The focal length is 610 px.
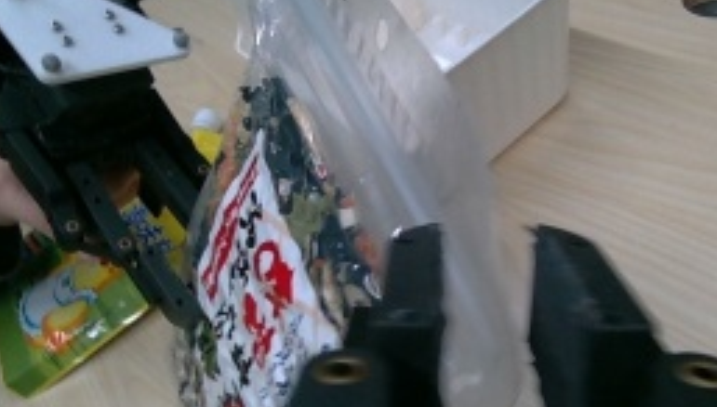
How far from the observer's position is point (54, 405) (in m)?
0.366

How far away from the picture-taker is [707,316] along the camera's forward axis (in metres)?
0.263

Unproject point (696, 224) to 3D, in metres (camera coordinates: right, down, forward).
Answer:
(0.174, 0.010, 0.295)

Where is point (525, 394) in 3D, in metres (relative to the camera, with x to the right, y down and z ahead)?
(0.077, 0.088, 0.268)

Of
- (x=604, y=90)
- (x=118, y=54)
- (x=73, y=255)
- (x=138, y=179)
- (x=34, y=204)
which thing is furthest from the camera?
(x=73, y=255)

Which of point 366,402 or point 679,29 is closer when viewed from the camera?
point 366,402

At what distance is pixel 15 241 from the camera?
1.315 feet

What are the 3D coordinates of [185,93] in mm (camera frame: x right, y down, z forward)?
(-148, -95, 551)

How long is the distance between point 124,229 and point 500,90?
0.203 metres

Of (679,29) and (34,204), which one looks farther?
(679,29)

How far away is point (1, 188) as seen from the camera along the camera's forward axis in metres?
0.316

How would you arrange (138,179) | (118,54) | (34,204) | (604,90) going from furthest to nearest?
(604,90) → (138,179) → (34,204) → (118,54)

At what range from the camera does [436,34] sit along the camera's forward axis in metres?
0.467

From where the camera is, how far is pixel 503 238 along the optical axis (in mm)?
332

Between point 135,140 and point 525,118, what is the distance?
219 millimetres

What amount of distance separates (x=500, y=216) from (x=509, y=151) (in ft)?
0.173

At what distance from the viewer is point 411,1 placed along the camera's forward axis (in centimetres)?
45.9

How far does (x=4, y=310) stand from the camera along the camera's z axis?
406 millimetres

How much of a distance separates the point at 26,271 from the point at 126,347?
0.325 ft

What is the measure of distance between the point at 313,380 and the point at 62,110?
0.833ft

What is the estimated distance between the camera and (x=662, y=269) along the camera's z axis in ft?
0.937

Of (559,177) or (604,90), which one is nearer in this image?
(559,177)

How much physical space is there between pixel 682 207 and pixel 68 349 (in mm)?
358
